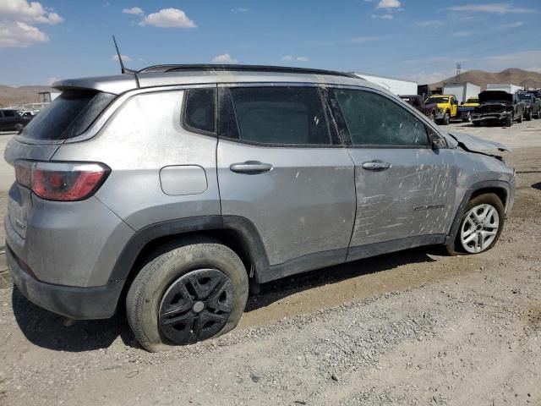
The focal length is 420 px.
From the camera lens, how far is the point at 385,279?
3.99 metres

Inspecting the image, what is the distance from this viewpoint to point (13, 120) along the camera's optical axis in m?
27.9

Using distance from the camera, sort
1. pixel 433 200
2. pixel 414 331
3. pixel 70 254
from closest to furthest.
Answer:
pixel 70 254 → pixel 414 331 → pixel 433 200

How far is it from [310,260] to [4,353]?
2244 millimetres

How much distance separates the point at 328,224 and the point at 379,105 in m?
1.17

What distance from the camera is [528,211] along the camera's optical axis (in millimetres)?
6102

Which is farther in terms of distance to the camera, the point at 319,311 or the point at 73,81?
the point at 319,311

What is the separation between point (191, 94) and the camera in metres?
2.80

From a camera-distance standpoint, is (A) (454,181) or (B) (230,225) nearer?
(B) (230,225)

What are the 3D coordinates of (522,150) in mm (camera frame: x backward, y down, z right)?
(-13438, -1675, 8000)

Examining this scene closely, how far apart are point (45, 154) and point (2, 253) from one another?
2799mm

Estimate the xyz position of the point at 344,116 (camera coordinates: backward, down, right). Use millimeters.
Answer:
(-3396, -694, 593)

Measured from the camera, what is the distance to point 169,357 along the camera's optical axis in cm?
283

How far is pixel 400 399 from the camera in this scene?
7.91 ft

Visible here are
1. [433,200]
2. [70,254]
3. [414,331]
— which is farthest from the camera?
[433,200]

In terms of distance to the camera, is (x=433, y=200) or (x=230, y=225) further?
(x=433, y=200)

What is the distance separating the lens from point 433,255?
4.57 m

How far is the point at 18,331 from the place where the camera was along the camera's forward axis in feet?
10.4

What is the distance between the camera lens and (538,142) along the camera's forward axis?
15.8m

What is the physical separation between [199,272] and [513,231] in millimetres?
4228

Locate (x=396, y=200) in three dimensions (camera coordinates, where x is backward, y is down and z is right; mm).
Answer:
(-3543, -18, 1056)

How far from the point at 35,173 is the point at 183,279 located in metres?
1.09

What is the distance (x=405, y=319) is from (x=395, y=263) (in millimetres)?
1172
